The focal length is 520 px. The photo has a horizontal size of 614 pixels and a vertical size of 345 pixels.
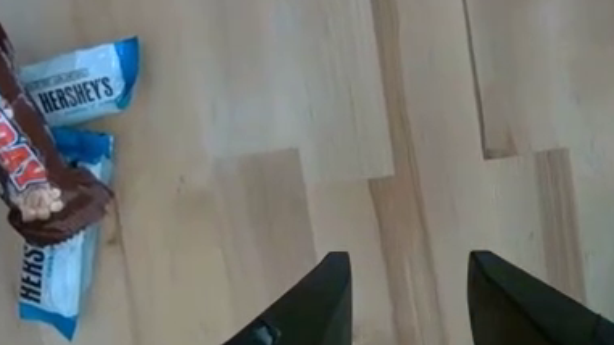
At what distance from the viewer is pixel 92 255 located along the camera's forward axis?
25.2cm

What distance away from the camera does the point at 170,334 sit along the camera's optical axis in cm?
25.9

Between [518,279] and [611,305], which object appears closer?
[518,279]

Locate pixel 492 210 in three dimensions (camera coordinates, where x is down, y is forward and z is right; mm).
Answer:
(19, 249, 91)

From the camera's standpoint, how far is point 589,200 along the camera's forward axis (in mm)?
246

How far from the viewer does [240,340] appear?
0.223 ft

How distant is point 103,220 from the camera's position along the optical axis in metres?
0.26

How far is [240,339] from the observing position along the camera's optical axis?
0.225 feet

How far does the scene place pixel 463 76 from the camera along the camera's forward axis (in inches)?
9.69

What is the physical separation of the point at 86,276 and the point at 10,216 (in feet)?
0.14

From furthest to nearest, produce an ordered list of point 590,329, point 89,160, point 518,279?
point 89,160, point 518,279, point 590,329

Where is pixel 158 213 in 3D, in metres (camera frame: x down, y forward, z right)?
(0.020, 0.256, -0.068)

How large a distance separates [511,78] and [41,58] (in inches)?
8.59

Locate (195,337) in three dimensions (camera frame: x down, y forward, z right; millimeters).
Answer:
(80, 258, -53)

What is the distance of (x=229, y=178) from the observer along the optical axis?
0.832 ft

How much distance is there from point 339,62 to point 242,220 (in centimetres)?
8.7

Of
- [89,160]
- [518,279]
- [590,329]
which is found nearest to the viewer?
[590,329]

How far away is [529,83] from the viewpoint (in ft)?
0.80

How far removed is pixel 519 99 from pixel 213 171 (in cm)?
15.1

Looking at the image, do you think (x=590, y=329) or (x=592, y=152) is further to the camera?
(x=592, y=152)

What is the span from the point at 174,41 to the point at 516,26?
0.16 metres

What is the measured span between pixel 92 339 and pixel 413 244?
0.16 metres
